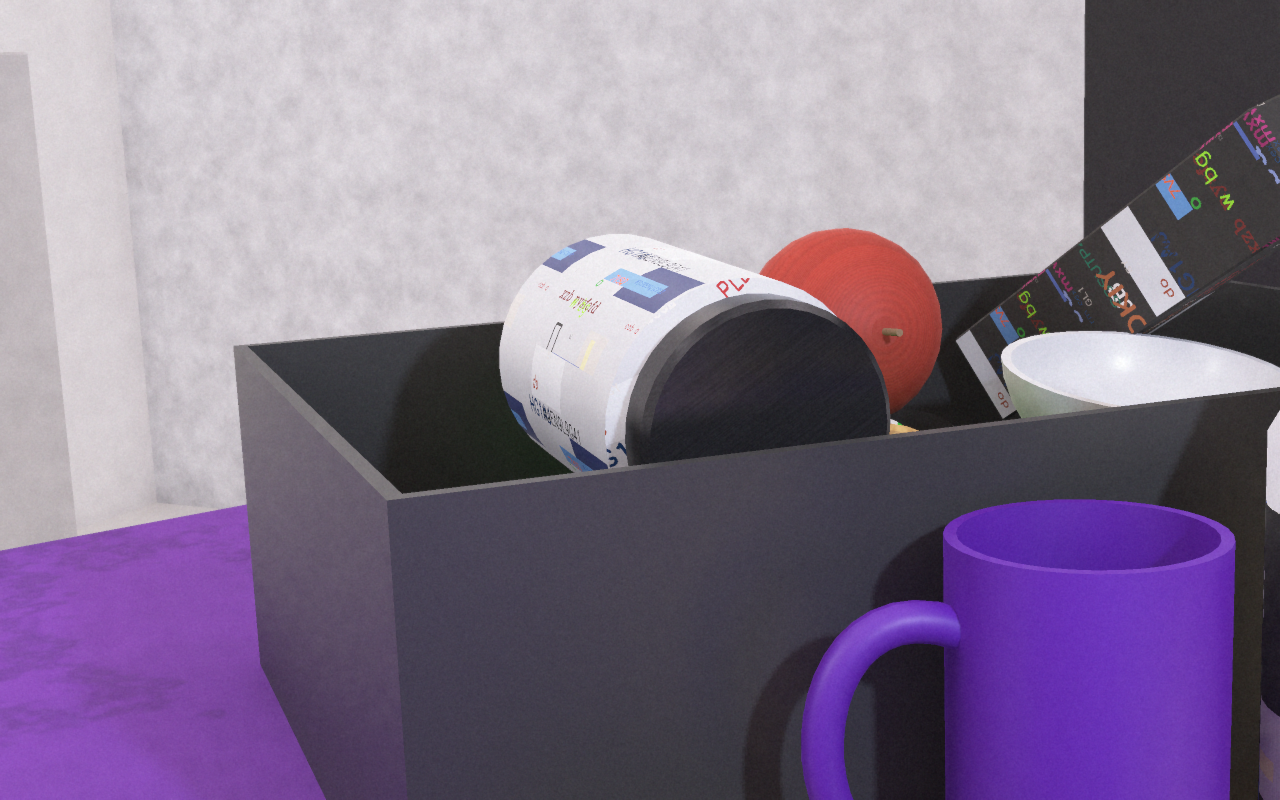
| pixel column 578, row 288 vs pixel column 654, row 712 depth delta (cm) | 8.5 |
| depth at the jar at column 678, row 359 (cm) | 43.8 |
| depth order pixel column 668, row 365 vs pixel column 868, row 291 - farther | pixel column 868, row 291 |
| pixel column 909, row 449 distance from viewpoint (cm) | 43.8 |
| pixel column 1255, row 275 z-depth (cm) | 116.6 |
